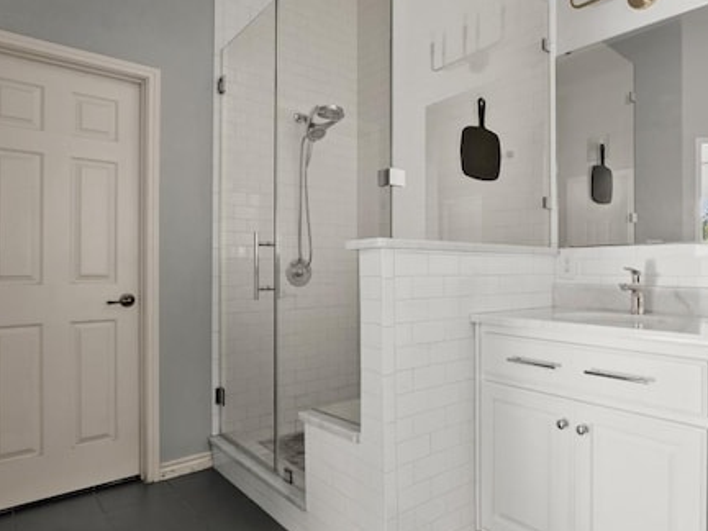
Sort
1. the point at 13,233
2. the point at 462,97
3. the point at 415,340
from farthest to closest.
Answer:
the point at 13,233
the point at 462,97
the point at 415,340

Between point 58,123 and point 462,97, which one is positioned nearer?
point 462,97

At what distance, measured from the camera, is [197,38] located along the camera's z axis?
287 cm

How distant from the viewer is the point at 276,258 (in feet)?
7.58

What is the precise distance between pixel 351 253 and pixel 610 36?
1444mm

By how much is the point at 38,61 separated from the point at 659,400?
2.86 m

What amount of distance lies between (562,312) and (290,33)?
1.66 m

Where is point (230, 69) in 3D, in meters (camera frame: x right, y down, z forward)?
(-0.65, -1.05, 2.85)

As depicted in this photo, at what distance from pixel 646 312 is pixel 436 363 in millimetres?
856

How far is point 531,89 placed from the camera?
2.25 m

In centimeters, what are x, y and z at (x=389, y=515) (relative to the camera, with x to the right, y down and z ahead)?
(12, 79, 159)

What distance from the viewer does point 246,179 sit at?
8.69 ft

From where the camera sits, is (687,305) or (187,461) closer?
(687,305)

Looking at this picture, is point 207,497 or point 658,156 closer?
point 658,156

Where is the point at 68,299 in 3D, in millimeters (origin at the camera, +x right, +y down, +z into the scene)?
(-1324, 160, 2582)

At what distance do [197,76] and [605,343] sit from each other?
97.1 inches

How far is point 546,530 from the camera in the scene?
62.6 inches

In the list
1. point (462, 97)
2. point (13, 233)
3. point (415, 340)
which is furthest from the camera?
point (13, 233)

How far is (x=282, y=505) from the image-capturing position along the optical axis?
7.05ft

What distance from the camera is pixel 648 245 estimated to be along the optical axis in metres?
1.88

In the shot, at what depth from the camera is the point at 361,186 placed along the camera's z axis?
1.85 m

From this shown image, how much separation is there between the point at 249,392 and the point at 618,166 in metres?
2.00

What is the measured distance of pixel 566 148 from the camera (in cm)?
224
